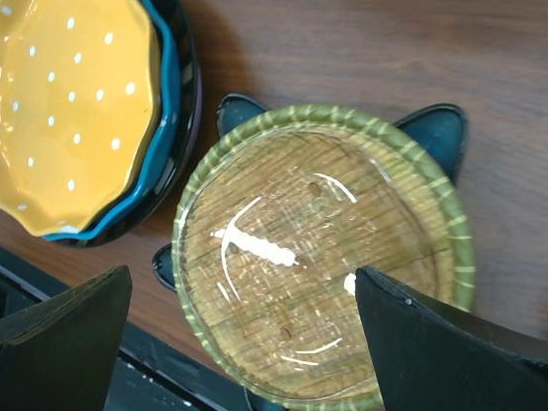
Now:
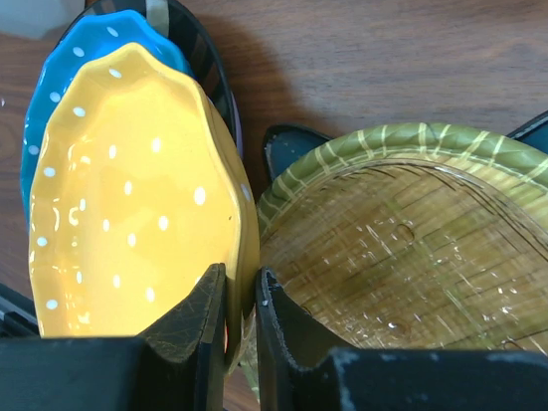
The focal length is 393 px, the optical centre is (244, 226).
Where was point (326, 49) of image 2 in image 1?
[280, 40]
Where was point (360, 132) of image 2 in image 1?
[291, 107]
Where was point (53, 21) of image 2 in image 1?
out of view
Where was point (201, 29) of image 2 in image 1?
[179, 4]
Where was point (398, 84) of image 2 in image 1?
[330, 78]
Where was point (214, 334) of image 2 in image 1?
on the gripper
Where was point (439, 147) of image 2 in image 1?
[345, 126]
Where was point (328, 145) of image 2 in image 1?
[267, 114]
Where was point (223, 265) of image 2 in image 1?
moved
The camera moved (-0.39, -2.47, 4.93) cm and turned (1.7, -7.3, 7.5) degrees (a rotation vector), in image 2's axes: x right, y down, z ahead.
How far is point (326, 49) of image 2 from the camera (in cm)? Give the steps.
Same point in image 1: (280, 40)
Lens distortion: small
Corrected for the turn = (280, 40) rotated by (-1.7, 7.3, -7.5) degrees = (306, 45)
Parallax in x = 306 - 326 = -20 px
Pixels from centre = 306 - 244 = 62 px
Depth = (focal length · move right - pixels from centre · move ahead) / parallax = (393 · (-0.39) - 62 · 4.93) / (-20) = (-153.27 - 305.66) / (-20) = -458.93 / (-20) = 22.9 cm
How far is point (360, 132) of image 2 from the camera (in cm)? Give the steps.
Same point in image 1: (291, 107)
Lens distortion: small
Corrected for the turn = (291, 107) rotated by (-1.7, 7.3, -7.5) degrees = (326, 109)
Parallax in x = 326 - 360 = -34 px
Pixels from centre = 326 - 244 = 82 px
Depth = (focal length · move right - pixels from centre · move ahead) / parallax = (393 · (-0.39) - 82 · 4.93) / (-34) = (-153.27 - 404.26) / (-34) = -557.53 / (-34) = 16.4 cm
